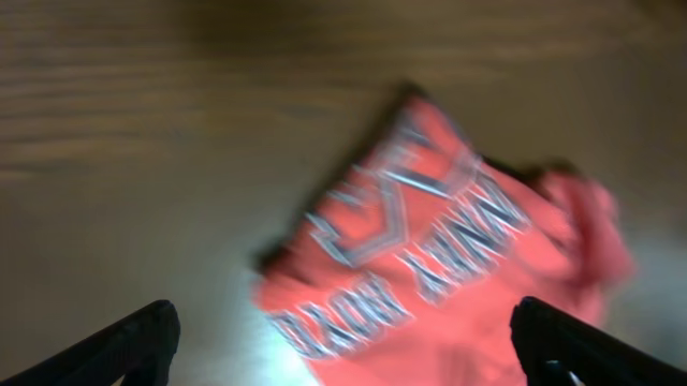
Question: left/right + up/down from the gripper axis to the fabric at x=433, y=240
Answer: It's 6.9 cm right and 8.4 cm down in the gripper's frame.

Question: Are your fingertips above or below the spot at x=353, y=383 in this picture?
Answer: The fingertips appear above the spot at x=353, y=383 in the picture.

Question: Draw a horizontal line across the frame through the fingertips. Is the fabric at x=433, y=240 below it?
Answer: No.

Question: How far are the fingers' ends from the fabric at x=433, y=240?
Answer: 19.5 cm away.

